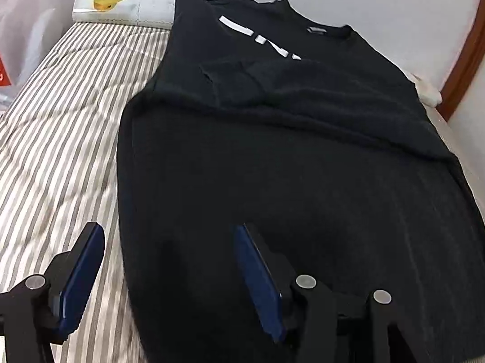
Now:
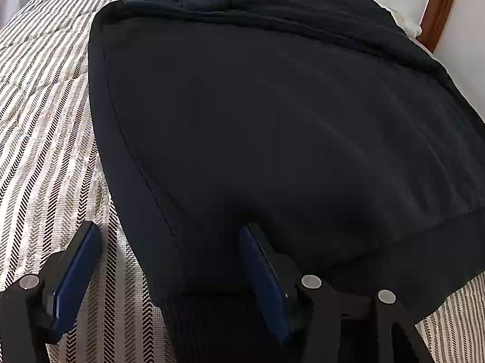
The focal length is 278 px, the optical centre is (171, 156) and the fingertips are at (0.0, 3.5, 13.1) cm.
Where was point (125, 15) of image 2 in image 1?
[155, 103]
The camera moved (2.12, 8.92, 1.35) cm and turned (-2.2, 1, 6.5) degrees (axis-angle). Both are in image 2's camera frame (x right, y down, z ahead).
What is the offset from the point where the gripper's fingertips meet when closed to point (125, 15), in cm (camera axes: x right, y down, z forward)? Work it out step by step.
In image 1: (155, 103)
Lens distortion: too large to triangulate
Estimated depth ≈ 25.8 cm
Right of the camera ≈ -4.8 cm
Down from the camera ≈ -14.6 cm
From the fingertips = (right, down, depth) − fingertips = (-4.8, -14.6, 25.8) − (0.0, 3.5, 13.1) = (-4.8, -18.1, 12.7) cm
Between the fingers? no
